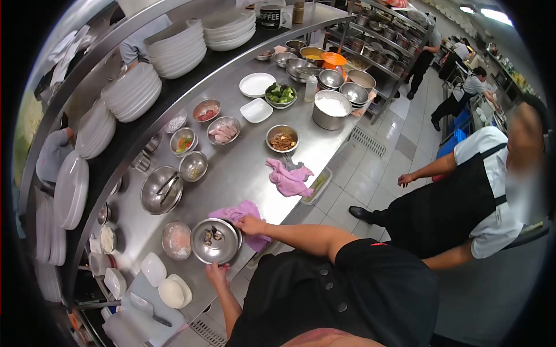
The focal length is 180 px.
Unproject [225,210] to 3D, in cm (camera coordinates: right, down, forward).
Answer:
(-25.7, 15.3, 72.9)

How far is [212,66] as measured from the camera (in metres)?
0.409

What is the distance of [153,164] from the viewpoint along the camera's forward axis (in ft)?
2.751

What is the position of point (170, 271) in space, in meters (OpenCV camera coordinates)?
(-0.587, 0.490, 0.673)

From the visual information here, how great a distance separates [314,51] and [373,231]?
1.705 meters

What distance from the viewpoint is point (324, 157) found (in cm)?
87.0

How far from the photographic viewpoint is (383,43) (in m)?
1.431

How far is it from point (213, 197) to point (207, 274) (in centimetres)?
35.7

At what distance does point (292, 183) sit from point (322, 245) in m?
0.357

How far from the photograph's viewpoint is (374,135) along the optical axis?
2074mm

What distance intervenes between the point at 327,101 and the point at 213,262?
936 mm

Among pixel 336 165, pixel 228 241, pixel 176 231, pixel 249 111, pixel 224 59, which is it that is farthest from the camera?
pixel 336 165

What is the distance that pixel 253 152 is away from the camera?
867 millimetres

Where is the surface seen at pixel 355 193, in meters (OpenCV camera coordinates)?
(0.738, 0.191, 1.759)

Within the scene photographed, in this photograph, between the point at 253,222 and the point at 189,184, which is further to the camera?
the point at 189,184

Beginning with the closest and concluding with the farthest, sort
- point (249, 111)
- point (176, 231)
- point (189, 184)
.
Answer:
1. point (176, 231)
2. point (189, 184)
3. point (249, 111)

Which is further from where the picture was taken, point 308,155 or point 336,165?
point 336,165

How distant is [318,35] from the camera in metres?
2.875

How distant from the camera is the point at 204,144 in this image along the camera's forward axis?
0.891m

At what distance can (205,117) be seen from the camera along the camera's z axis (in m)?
0.900

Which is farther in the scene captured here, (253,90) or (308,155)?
(253,90)

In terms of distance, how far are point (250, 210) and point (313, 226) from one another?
1.164ft

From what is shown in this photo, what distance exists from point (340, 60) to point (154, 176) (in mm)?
1327
